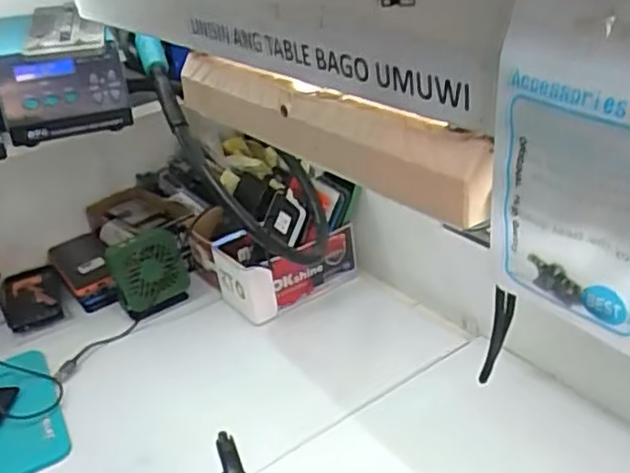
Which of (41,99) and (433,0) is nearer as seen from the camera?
(433,0)

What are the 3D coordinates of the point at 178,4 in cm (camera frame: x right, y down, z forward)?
(-12.0, -20.4, 59.2)

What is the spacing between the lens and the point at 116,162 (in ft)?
3.516

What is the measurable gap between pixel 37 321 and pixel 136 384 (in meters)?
0.204

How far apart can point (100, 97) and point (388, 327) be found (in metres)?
0.479

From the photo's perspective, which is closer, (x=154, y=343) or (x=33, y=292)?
(x=154, y=343)

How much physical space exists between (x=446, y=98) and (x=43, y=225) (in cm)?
110.1

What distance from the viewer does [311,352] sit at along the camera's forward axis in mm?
926

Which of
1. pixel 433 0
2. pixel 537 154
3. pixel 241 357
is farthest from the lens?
pixel 241 357

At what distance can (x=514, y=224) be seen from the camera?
289mm

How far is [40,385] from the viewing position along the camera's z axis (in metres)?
0.855

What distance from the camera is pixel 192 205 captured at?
1021mm

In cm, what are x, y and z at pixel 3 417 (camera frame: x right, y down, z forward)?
(-36.6, 21.2, 79.3)

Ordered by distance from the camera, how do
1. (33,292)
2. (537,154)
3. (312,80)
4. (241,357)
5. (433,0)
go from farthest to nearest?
(33,292), (241,357), (312,80), (433,0), (537,154)

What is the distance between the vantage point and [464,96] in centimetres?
29.8

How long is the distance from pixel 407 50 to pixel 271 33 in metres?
0.111

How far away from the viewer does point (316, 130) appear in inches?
15.05

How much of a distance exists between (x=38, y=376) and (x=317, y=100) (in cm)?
64.5

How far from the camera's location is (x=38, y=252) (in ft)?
3.597

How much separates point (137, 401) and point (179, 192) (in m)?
0.323

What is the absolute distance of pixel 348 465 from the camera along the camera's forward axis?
2.415ft

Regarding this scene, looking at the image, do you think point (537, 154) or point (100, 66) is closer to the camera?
point (537, 154)

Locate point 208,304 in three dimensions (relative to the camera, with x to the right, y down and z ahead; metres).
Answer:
(-0.156, 0.099, 0.985)
